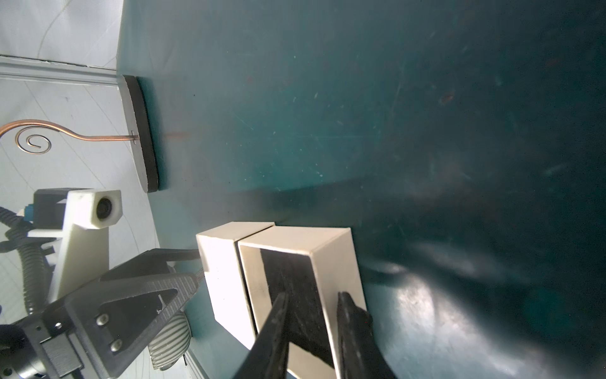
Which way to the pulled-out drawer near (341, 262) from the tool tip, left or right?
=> right
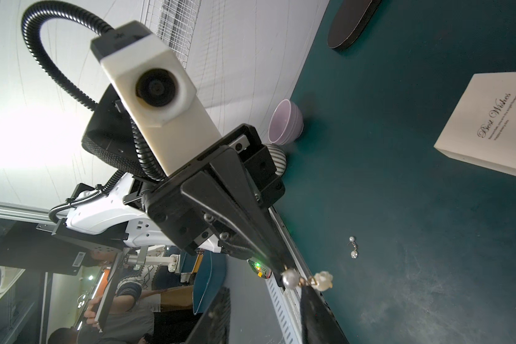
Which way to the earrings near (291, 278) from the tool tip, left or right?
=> right
